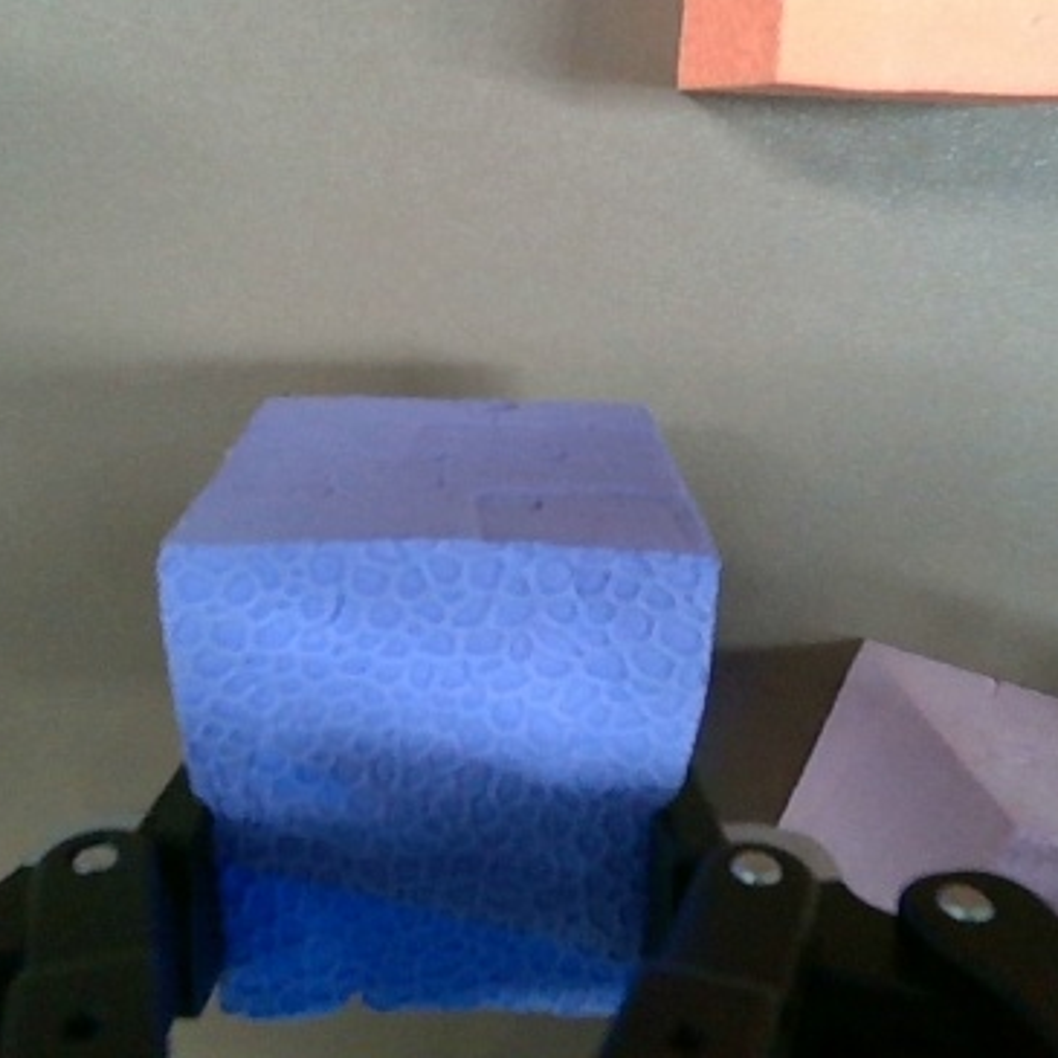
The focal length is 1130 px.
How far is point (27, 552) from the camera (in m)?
0.211
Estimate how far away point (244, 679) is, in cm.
11.9
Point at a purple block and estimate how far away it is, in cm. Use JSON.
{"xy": [946, 766], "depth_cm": 19.2}
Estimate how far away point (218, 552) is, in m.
0.115
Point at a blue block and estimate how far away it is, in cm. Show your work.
Position in the image: (442, 607)
Endpoints: (178, 705), (700, 705)
Size in the image = 700 − 178 = 522 px
True size ≈ 5.6 cm
Distance from the camera = focal length × true size / size in the image = 1130 × 5.6 / 522 = 12.1 cm
